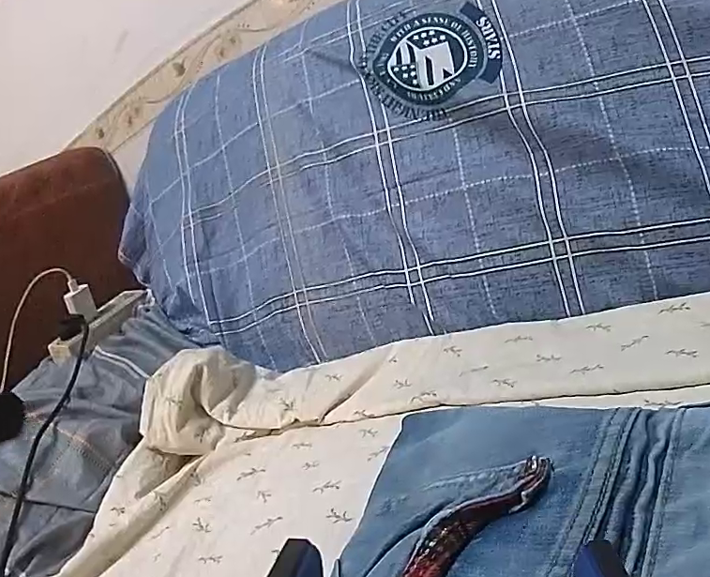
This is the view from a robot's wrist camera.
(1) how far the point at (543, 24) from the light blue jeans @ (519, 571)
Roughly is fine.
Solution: 19 in.
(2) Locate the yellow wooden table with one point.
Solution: Not visible.
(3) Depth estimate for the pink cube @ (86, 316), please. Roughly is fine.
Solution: No pink cube in this image.
